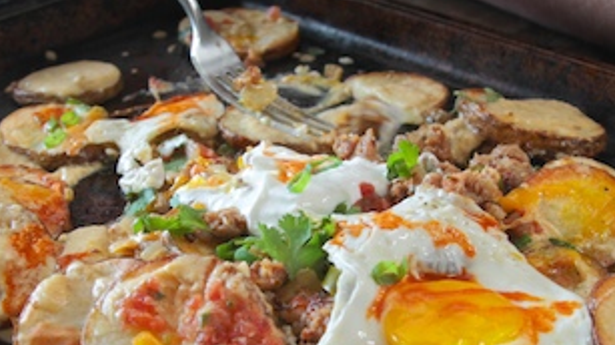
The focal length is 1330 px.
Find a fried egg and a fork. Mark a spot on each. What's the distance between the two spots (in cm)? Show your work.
Fried egg: pixel (445, 307), depth ≈ 41.1 cm
Fork: pixel (203, 33), depth ≈ 58.1 cm
Gap in the image plane ≈ 14.7 cm
Depth gap = 58.1 - 41.1 = 17.0 cm
Total distance = √(gap in the image plane² + depth gap²) = √(14.7² + 17.0²) = 22.5 cm
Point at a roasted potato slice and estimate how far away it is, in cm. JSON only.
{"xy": [187, 341], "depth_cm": 40.8}
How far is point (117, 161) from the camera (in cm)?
52.8
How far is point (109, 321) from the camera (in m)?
0.412
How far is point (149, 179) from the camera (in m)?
0.501
